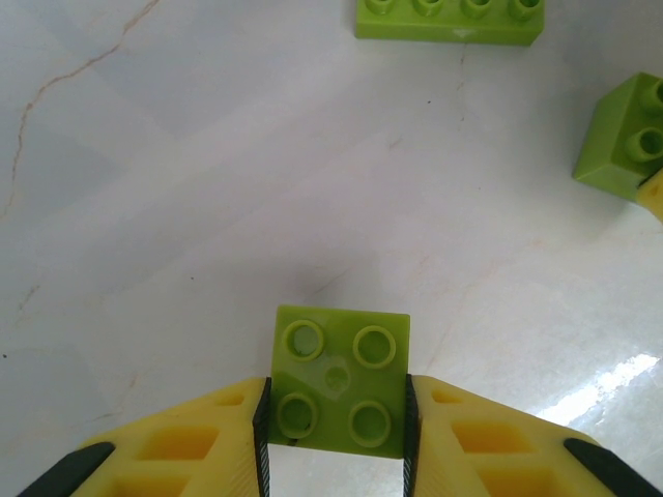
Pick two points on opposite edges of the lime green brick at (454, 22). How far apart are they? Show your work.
True size ≈ 6.3 cm
Edge pixels: (356, 22), (544, 22)
Apparent size = 544 - 356 = 188 px
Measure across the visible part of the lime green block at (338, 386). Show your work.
True size ≈ 3.0 cm
Edge pixels: (334, 450), (344, 310)
Apparent size = sqrt((344 - 334)^2 + (450 - 310)^2) = 140 px
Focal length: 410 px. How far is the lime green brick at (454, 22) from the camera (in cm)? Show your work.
Distance = focal length * true size / apparent size = 410 * 6.3 / 188 = 13.7 cm
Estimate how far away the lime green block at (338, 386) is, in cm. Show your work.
Distance = focal length * true size / apparent size = 410 * 3.0 / 140 = 8.8 cm
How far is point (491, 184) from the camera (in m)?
0.14
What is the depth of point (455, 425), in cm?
6.9
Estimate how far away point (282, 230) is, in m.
0.14
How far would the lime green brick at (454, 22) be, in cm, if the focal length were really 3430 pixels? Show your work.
Distance = focal length * true size / apparent size = 3430 * 6.3 / 188 = 114.9 cm
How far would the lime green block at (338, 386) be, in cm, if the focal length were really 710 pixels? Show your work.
Distance = focal length * true size / apparent size = 710 * 3.0 / 140 = 15.2 cm
